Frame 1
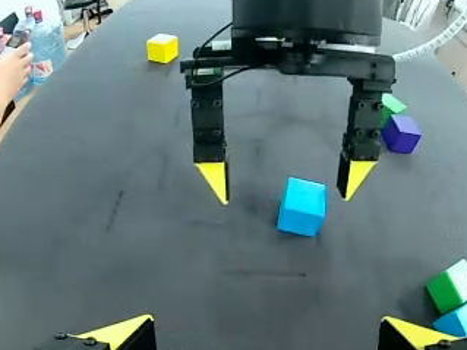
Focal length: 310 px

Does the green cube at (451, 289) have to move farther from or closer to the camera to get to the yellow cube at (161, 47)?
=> farther
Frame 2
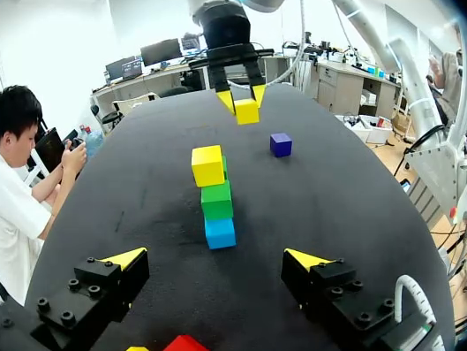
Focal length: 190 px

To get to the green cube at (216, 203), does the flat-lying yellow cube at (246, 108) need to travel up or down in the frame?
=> down
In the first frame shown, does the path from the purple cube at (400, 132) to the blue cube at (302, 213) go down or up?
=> down
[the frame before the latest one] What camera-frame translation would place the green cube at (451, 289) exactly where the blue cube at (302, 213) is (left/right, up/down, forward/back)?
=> left 4.7 in, up 2.3 in, forward 0.6 in
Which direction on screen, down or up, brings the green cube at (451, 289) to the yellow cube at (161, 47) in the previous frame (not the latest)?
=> up
